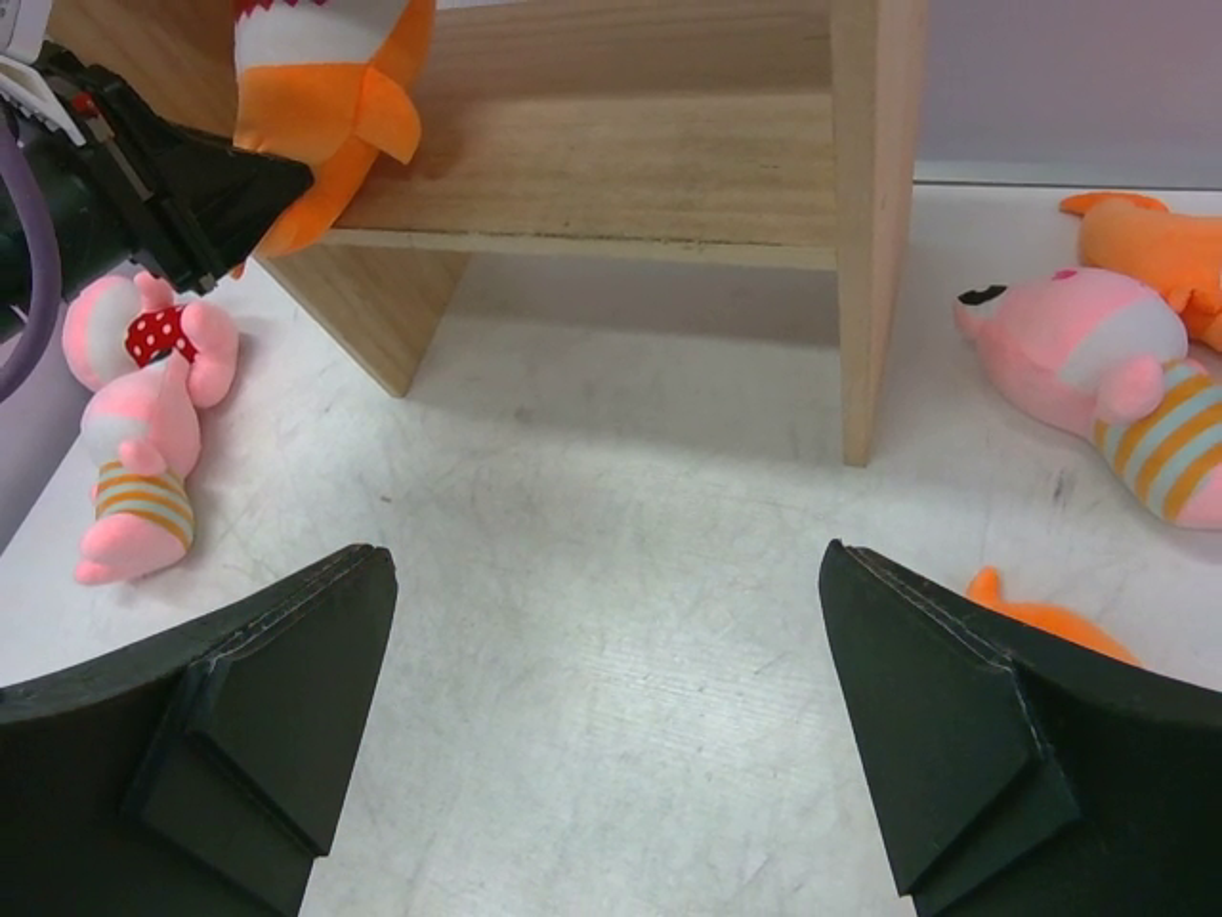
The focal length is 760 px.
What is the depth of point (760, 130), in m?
0.377
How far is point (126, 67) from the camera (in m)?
0.397
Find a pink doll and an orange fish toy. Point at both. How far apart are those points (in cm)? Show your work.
Pink doll: pixel (1083, 344), depth ~ 41.4 cm
Orange fish toy: pixel (329, 67), depth ~ 37.6 cm
Difference across the image ~ 42.7 cm
Depth difference = 41.4 - 37.6 = 3.8 cm
Straight-line distance = sqrt(difference across the image**2 + depth difference**2) = sqrt(42.7**2 + 3.8**2) = 42.9 cm
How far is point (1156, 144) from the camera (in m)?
0.549
